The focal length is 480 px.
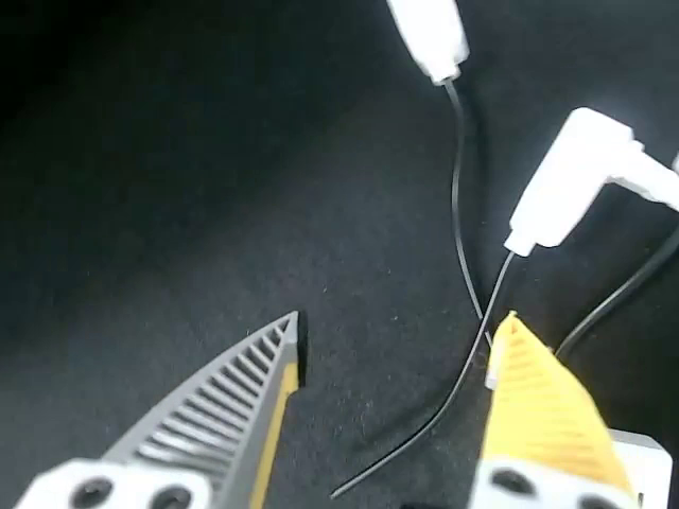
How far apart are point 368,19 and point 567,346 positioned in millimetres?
159

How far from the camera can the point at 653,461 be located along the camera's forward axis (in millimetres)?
171

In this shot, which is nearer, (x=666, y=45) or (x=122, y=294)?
(x=666, y=45)

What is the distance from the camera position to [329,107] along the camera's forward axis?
21.5 cm

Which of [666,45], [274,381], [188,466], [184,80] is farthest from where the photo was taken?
[184,80]

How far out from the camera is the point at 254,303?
226 mm

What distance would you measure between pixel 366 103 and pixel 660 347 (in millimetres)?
153

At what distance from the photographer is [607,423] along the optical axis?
7.55 inches

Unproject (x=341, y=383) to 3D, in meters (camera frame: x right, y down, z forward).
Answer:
(0.006, 0.061, 0.217)

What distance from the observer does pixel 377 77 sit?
21.0 cm

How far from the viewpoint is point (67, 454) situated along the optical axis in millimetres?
255

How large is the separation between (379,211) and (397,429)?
96mm

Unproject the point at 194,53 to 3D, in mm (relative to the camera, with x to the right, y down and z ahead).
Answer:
(-63, -93, 231)

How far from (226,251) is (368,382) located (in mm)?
89

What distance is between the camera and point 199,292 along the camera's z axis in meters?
0.23

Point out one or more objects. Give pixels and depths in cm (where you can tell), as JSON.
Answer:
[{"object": "thin black cord", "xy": [472, 351]}, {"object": "bent white plug", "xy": [573, 175], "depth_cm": 17.0}]

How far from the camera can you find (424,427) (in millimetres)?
208

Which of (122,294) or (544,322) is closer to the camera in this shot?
(544,322)
